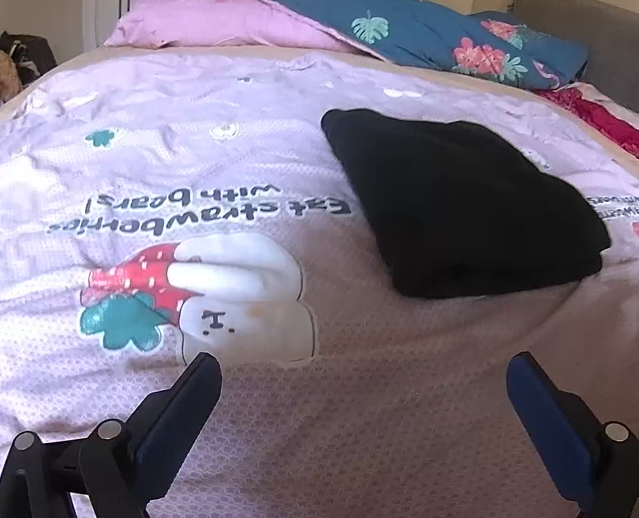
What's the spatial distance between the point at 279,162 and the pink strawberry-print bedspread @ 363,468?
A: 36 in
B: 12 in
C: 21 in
B
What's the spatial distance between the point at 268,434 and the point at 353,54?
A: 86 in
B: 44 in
B
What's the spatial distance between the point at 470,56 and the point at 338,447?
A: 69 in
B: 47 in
B
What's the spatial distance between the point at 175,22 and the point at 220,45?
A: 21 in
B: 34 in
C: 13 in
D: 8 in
D
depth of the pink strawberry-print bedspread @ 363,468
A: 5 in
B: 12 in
A
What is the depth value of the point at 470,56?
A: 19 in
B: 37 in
B
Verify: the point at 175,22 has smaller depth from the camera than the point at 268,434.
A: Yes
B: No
B
